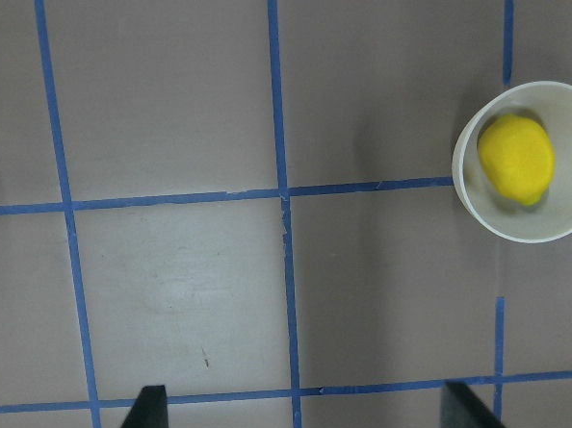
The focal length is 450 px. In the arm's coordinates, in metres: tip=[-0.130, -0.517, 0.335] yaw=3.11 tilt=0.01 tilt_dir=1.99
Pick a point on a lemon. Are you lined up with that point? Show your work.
Lemon: pixel (515, 148)
Spot straight below the gripper: (277, 244)
Offset right in the picture ≈ 0.231 m
Offset up in the picture ≈ 0.098 m
Picture right, in the arm's axes = (cos(yaw), sin(yaw)) = (cos(3.11), sin(3.11)) = (-1.000, 0.032)
Picture up, in the arm's axes = (-sin(yaw), cos(yaw)) = (-0.032, -1.000)
Move = offset right × picture right + offset up × picture up = 0.231 × (-1.000, 0.032) + 0.098 × (-0.032, -1.000) = (-0.234, -0.091) m
Goal = tip + move = (-0.130, -0.517) + (-0.234, -0.091) = (-0.364, -0.608) m
Length of the move = √((-0.234)² + (-0.091)²) = 0.251 m
Lined up (within 0.02 m)? 0.251 ≥ 0.02, so no
